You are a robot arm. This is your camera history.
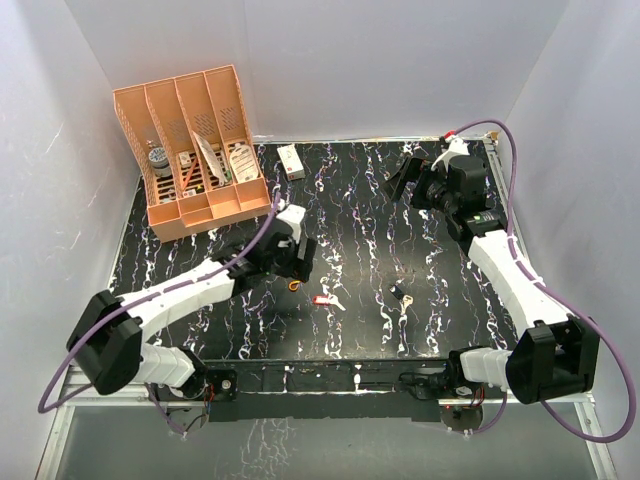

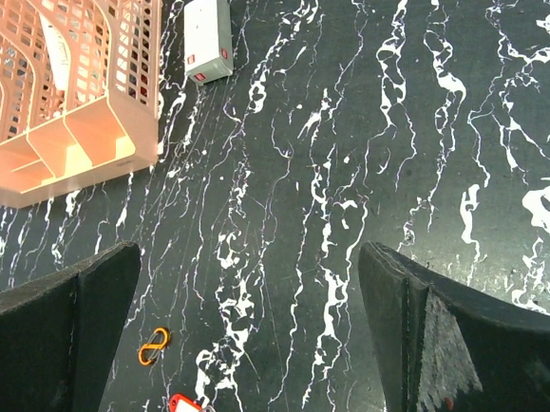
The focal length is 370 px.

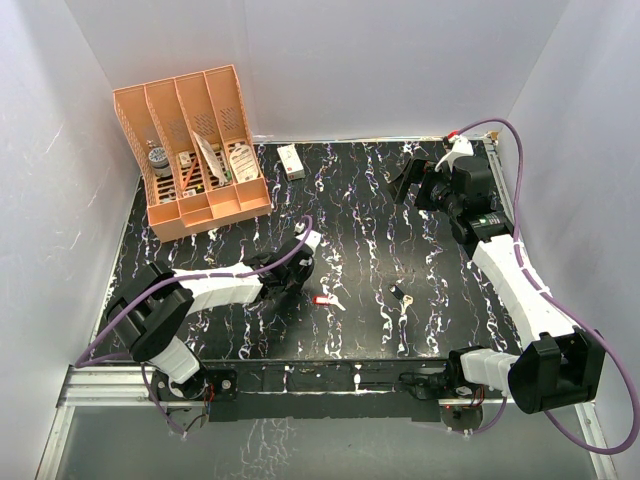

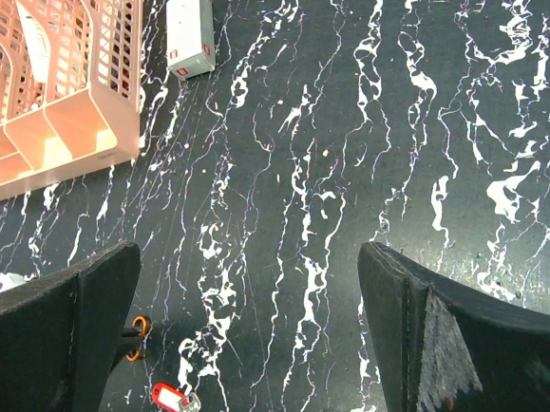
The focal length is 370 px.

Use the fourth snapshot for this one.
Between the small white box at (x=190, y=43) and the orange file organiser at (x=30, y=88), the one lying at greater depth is the orange file organiser.
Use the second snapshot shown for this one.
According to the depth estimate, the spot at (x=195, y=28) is 490 mm from the camera.
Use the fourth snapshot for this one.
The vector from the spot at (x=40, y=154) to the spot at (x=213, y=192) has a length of 300 mm.
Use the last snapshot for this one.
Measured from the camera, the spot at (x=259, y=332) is 388 mm away.
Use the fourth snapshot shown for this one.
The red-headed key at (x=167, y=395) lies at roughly 409 mm from the camera.
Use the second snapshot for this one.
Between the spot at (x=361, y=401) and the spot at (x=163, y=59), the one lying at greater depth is the spot at (x=163, y=59).
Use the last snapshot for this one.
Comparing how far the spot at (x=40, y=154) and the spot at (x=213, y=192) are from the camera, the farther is the spot at (x=40, y=154).
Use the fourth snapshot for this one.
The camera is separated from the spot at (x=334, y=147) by 404 mm.
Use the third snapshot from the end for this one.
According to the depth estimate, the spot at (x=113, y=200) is 535 mm from the camera.
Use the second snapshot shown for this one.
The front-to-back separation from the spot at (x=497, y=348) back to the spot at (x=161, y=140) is 454 mm.
